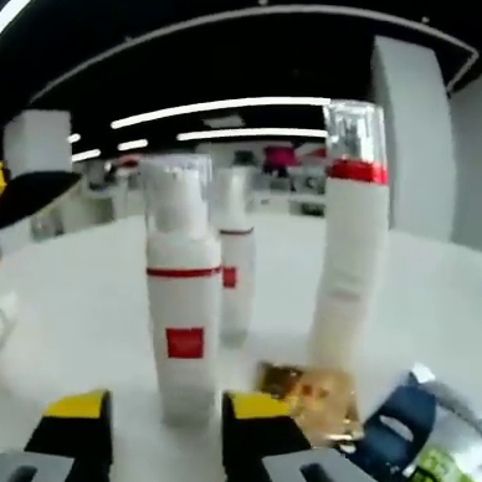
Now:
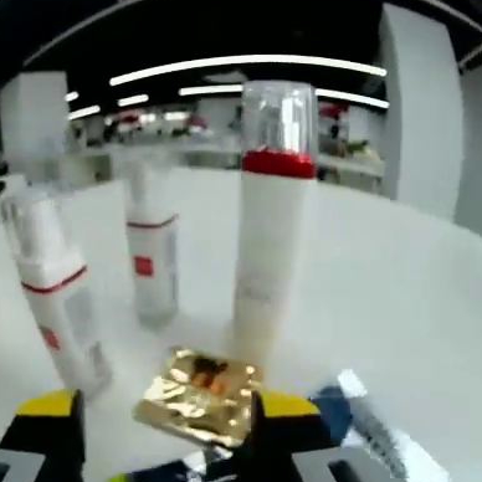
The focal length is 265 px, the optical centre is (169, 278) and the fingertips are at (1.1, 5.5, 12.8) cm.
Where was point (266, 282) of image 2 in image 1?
[353, 284]
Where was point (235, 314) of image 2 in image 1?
[317, 322]
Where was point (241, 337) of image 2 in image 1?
[327, 343]
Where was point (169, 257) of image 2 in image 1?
[250, 269]
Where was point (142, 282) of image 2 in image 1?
[227, 294]
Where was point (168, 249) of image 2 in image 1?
[249, 259]
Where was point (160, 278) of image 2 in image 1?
[242, 291]
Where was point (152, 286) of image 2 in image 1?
[235, 299]
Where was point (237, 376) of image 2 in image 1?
[334, 381]
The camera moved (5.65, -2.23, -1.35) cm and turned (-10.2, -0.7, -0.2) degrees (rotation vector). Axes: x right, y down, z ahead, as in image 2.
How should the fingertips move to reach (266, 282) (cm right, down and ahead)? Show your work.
In image 1: (353, 284)
Lens distortion: too large to triangulate
Depth ~ 13.6 cm
Right of the camera ~ 5.2 cm
Down from the camera ~ 0.2 cm
Offset = (right, down, depth) - fingertips = (5.2, 0.2, 13.6) - (1.1, 5.5, 12.8) = (4.1, -5.3, 0.8) cm
Is that point where the fingertips would close? no
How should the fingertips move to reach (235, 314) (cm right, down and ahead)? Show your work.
In image 1: (317, 322)
Lens distortion: too large to triangulate
Depth ~ 16.2 cm
Right of the camera ~ 4.2 cm
Down from the camera ~ 2.3 cm
Offset = (right, down, depth) - fingertips = (4.2, 2.3, 16.2) - (1.1, 5.5, 12.8) = (3.1, -3.2, 3.4) cm
Is that point where the fingertips would close? no
